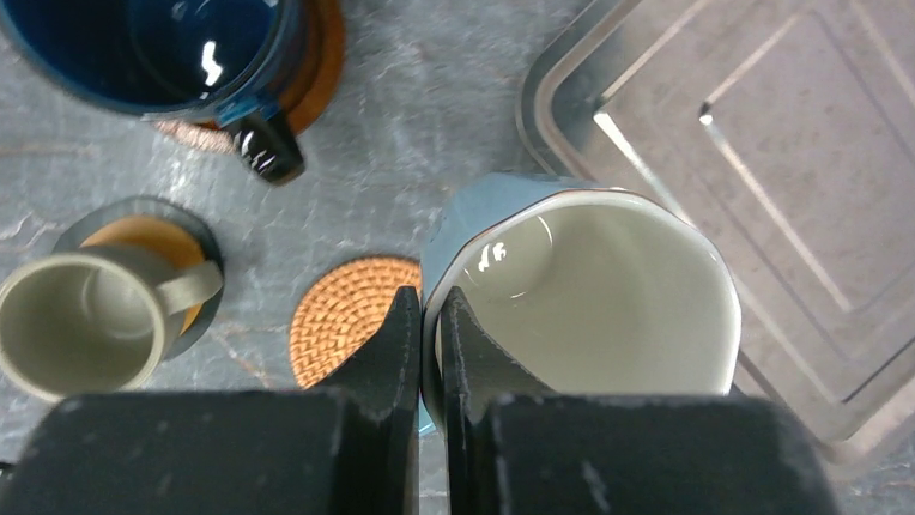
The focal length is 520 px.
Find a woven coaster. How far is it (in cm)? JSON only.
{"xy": [345, 304], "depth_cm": 27.5}
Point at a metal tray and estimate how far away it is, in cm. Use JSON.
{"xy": [735, 92], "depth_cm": 28.7}
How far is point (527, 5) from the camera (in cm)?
26.5
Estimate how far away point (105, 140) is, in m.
0.25
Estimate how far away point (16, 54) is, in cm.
23.8
